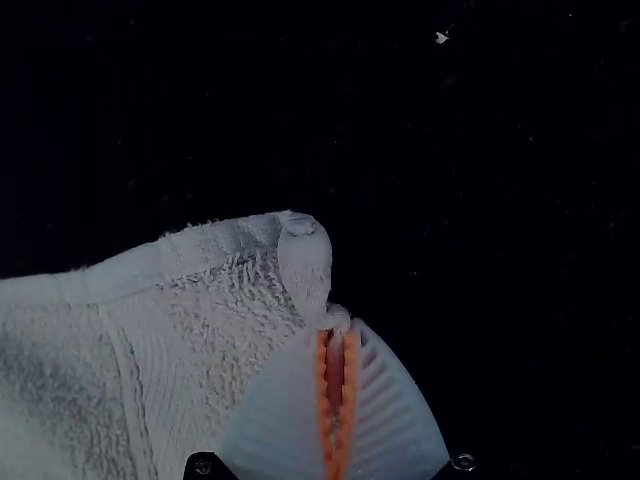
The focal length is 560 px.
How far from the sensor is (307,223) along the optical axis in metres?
0.113

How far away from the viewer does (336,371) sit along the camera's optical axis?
0.112 metres

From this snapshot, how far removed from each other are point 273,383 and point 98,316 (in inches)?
2.10

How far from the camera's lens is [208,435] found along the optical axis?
0.122 metres

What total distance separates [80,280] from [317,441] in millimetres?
76

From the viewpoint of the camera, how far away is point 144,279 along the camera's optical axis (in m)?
0.128

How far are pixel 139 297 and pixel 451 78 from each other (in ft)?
0.289

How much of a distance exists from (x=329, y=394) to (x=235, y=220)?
0.042 meters

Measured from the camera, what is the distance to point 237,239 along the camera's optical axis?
11.9 cm

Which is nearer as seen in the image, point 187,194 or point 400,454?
point 400,454

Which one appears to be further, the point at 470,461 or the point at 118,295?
the point at 118,295

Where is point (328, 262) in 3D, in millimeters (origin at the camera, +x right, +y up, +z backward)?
(0, -2, -111)

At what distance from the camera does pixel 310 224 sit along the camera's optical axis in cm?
11.3

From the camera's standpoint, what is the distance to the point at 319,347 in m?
0.112

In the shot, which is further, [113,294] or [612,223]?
[113,294]

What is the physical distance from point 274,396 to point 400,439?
2.8cm

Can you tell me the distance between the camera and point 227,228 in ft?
0.392

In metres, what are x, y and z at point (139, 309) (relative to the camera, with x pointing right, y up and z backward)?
(-0.046, -0.015, -0.129)

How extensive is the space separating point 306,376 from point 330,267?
0.023m

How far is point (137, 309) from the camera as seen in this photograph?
0.423ft

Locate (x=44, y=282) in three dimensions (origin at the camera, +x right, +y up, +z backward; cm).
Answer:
(-8.0, -0.9, -13.7)
